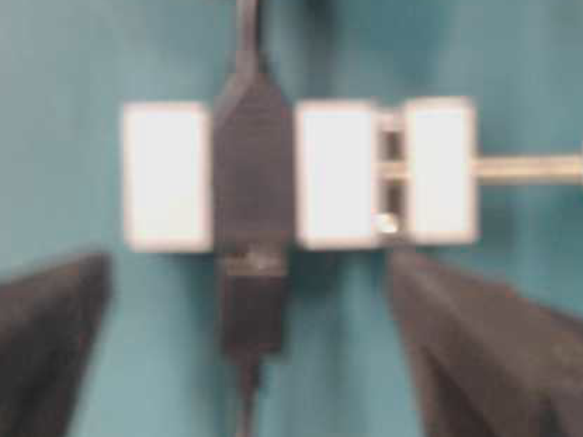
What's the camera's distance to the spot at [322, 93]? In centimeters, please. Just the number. 18.9
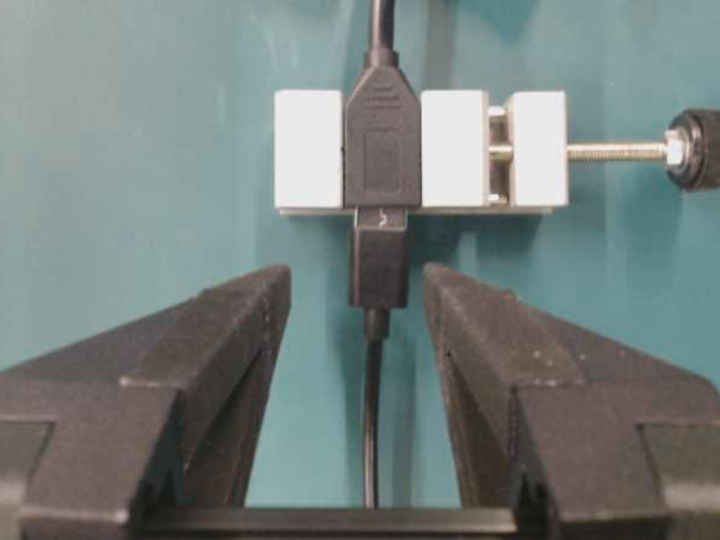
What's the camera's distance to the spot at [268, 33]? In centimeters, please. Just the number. 18.9
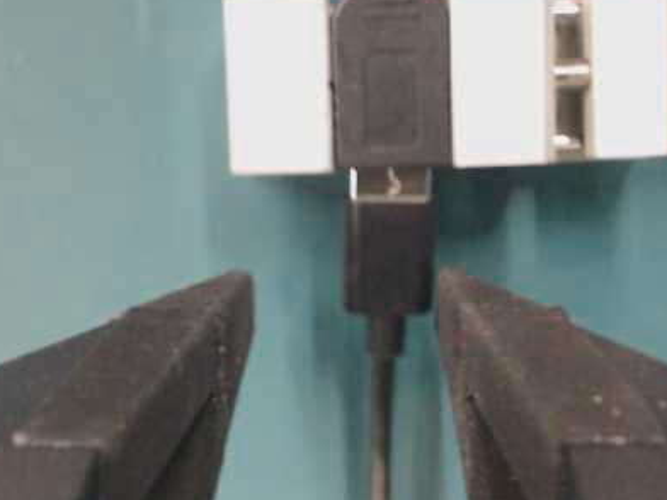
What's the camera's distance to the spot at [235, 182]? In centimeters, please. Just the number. 17.6
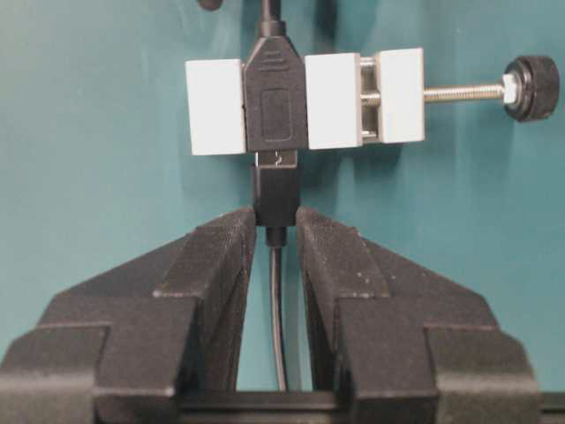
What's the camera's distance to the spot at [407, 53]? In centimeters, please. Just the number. 15.2
